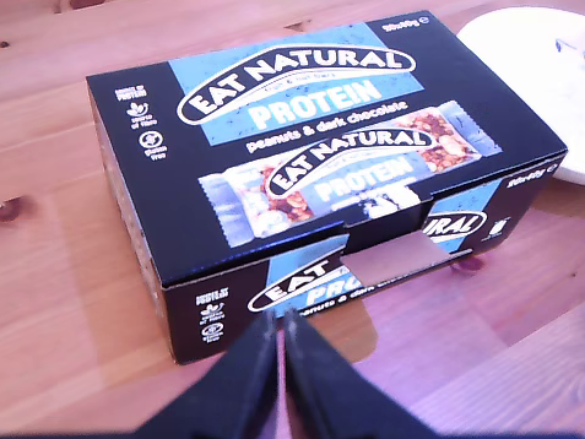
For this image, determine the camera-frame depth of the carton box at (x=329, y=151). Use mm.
Roughly 290 millimeters.
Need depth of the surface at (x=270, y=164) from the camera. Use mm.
Roughly 280 millimeters.
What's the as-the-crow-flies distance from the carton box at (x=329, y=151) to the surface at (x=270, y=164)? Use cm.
Roughly 3.3 centimeters.
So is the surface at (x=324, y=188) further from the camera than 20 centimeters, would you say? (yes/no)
Yes.
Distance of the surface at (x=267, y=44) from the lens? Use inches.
Roughly 13.3 inches.
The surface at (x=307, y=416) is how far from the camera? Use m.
Roughly 0.096 meters.
